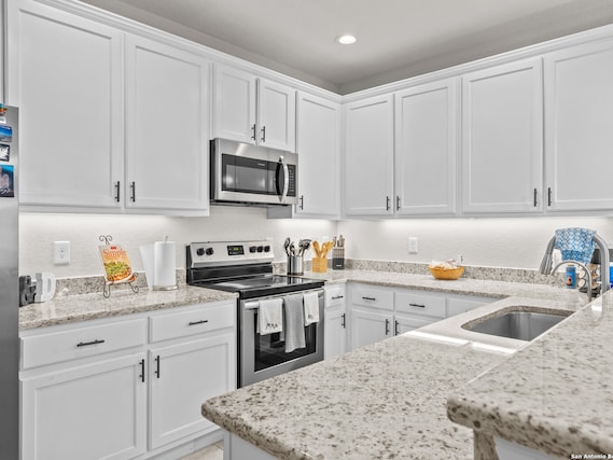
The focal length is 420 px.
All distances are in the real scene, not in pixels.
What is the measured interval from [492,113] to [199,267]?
2.30 meters

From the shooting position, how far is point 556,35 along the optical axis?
2880 mm

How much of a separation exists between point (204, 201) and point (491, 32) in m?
2.42

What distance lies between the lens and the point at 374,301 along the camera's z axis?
3125 millimetres

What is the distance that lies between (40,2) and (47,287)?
4.65 feet

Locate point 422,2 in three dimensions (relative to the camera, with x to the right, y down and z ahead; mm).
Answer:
(732, -1429, 2608)

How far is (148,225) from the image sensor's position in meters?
2.79

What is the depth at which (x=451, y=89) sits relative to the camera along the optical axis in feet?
9.92

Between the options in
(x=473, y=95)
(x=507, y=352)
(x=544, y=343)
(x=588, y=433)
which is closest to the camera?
(x=588, y=433)

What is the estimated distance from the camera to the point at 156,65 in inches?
98.6

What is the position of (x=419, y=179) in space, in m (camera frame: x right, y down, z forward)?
(0.88, -0.39, 3.21)

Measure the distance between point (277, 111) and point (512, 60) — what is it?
1665 millimetres

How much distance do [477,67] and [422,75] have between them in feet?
1.35

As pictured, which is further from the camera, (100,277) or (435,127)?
(435,127)

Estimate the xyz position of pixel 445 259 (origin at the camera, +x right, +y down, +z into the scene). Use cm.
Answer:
(115, 24, 342)

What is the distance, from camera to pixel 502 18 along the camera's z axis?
2.84 metres

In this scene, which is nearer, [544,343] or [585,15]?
[544,343]

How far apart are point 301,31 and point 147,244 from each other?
6.09 feet

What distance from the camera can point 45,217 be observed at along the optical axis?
2357 mm

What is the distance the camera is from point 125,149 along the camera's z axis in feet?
7.78

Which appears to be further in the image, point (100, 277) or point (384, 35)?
point (384, 35)

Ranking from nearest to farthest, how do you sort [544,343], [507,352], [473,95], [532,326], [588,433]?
1. [588,433]
2. [544,343]
3. [507,352]
4. [532,326]
5. [473,95]

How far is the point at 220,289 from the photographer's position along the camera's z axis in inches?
104
